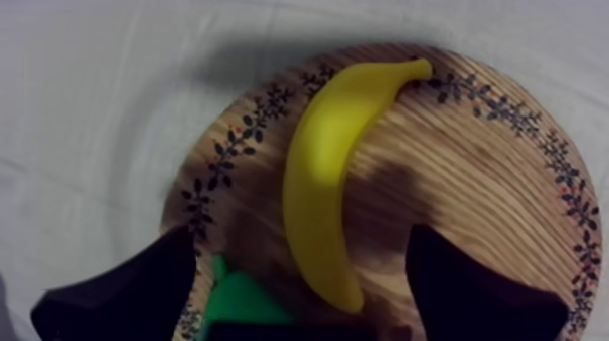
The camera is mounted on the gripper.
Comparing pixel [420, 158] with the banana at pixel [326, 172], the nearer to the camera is the banana at pixel [326, 172].
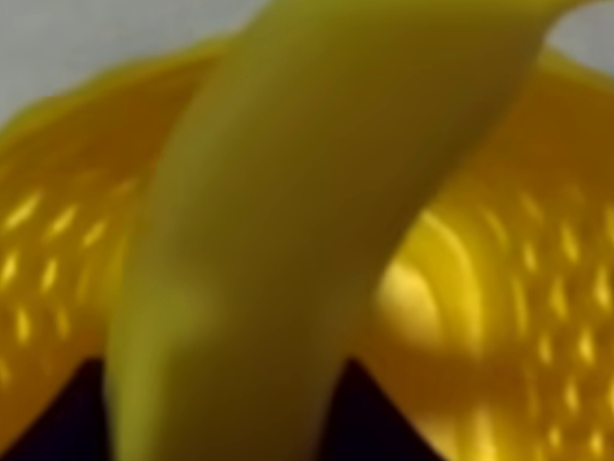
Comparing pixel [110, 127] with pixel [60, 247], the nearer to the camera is pixel [110, 127].
